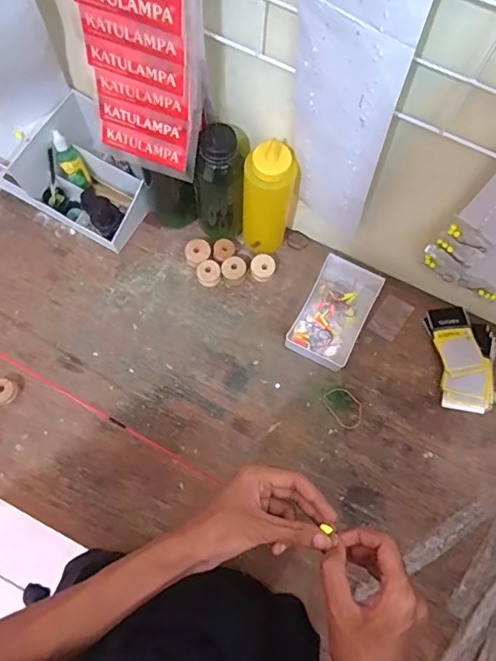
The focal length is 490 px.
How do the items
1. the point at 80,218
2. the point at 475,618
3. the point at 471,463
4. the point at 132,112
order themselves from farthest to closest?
the point at 80,218 > the point at 471,463 > the point at 475,618 > the point at 132,112

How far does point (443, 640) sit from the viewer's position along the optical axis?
561mm

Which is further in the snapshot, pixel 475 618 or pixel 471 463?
pixel 471 463

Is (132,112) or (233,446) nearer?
(132,112)

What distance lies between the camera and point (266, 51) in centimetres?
44.0

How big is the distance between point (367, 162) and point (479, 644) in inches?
21.29

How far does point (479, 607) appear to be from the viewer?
56.7 centimetres

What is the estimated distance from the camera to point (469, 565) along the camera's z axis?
0.582 metres

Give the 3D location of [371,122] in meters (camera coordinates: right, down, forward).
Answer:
(0.105, -0.177, 0.416)

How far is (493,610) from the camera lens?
55.9 cm

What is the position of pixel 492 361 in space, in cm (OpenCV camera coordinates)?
(31.9, 4.1, 63.8)

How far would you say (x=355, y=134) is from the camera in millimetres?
439

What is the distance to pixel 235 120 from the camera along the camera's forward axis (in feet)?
1.813

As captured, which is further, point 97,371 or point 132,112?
point 97,371

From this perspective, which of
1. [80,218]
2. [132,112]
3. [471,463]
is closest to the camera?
[132,112]

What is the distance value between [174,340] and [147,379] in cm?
6.2

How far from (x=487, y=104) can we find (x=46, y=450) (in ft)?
1.965

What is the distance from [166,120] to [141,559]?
41.4 centimetres

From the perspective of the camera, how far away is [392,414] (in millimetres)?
635

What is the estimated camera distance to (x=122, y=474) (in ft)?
2.001

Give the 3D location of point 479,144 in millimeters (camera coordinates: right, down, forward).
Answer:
(199, -159, 419)

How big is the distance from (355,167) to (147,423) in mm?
394

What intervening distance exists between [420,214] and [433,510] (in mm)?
359
